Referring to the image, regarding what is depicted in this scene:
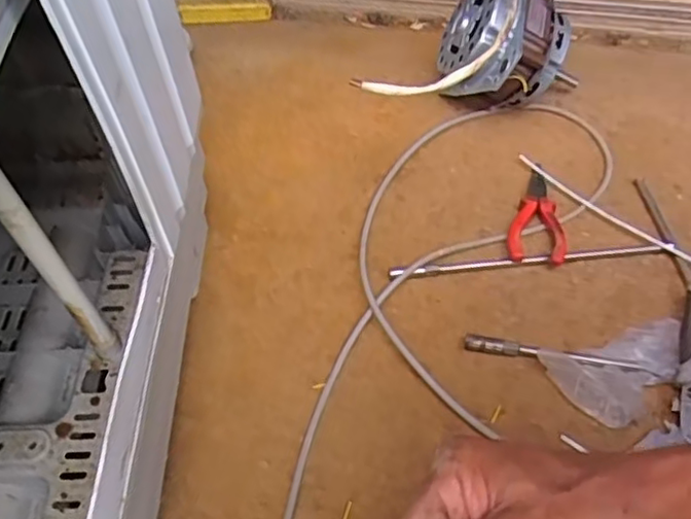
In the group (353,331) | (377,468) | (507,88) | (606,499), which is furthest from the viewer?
(507,88)

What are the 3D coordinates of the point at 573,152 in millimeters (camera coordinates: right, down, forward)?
(256, -120, 725)

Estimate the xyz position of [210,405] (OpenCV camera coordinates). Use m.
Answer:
(-0.118, 0.127, 0.564)

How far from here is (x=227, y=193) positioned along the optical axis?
0.705 meters

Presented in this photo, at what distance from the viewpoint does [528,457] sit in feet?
0.916

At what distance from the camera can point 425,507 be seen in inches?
11.16

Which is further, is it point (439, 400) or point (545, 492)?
point (439, 400)

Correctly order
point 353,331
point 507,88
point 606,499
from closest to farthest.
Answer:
point 606,499
point 353,331
point 507,88

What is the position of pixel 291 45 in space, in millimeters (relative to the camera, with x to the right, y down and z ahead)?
(-74, -291, 879)

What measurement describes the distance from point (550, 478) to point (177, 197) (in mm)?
317

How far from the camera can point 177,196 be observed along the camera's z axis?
0.466m

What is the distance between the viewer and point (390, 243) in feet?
2.192

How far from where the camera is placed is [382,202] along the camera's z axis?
0.702 meters

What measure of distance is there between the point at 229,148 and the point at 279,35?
0.906ft

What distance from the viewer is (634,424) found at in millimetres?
530

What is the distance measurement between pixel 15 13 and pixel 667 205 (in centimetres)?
61.9

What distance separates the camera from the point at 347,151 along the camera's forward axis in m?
0.740

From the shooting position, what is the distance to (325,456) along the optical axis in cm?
53.6

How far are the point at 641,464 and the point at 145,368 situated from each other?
280 millimetres

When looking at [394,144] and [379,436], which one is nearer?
[379,436]

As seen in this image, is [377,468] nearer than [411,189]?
Yes

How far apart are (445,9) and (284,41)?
0.269 m

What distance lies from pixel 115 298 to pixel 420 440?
0.276 m
